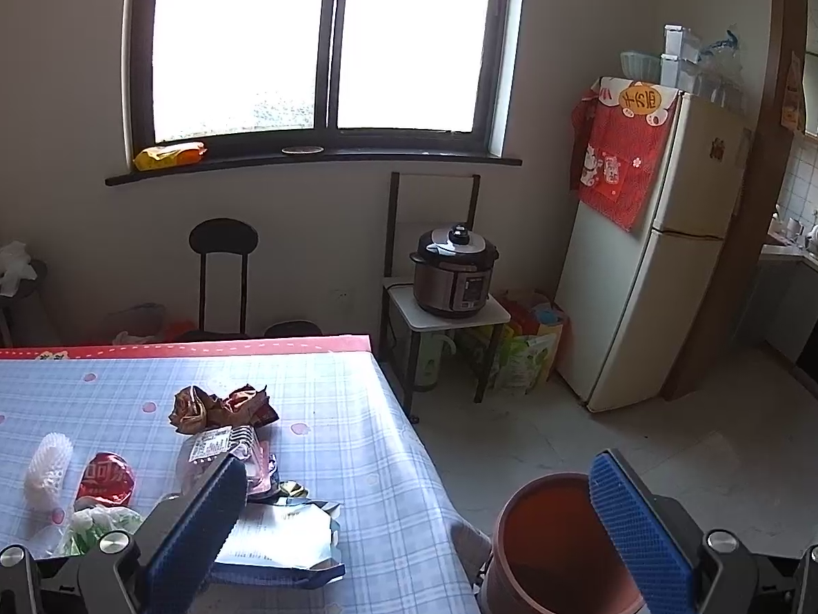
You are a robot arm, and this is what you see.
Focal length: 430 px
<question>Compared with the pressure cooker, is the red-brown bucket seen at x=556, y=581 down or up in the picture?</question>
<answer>down</answer>
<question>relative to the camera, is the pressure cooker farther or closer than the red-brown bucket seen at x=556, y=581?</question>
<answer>farther</answer>
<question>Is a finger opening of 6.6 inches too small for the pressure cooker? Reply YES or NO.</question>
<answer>YES</answer>
